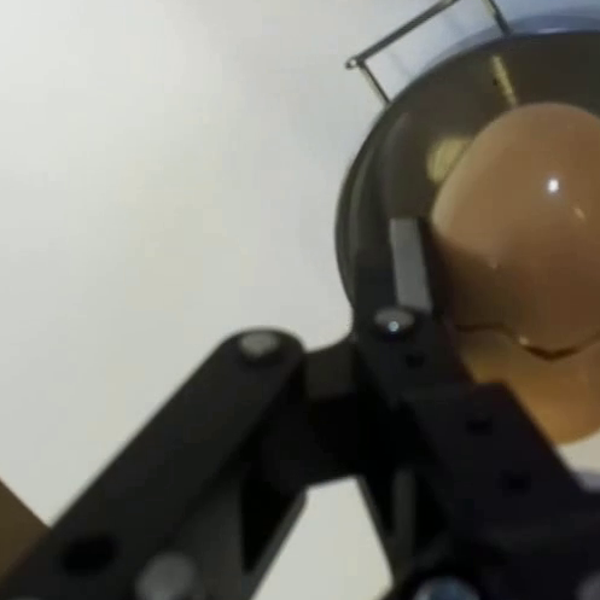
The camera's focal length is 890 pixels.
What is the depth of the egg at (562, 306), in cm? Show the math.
Actual size ~ 6.1 cm
Endpoints: (526, 105), (586, 438)
Apparent size = sqrt((586 - 526)**2 + (438 - 105)**2) = 338 px
Distance from the camera = focal length * actual size / apparent size = 890 * 6.1 / 338 = 16.1 cm
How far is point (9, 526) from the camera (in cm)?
143.6
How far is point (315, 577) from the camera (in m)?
0.319
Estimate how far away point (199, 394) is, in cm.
10.9
